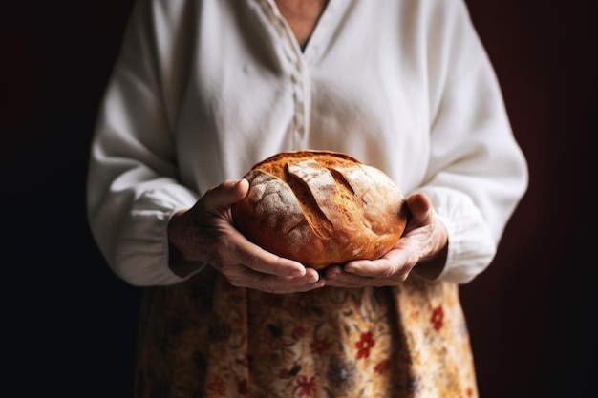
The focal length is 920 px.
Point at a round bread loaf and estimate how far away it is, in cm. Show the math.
Position in the image: (320, 208)
Opposite edges: (234, 204), (406, 218)
Size in the image = √((406 - 234)² + (218 - 204)²) = 173 px
Real size ≈ 19.0 cm
Distance from the camera = focal length · real size / size in the image = 920 · 19.0 / 173 = 101.0 cm
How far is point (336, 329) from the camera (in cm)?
114.8
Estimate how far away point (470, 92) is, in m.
1.26
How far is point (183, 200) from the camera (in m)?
1.19
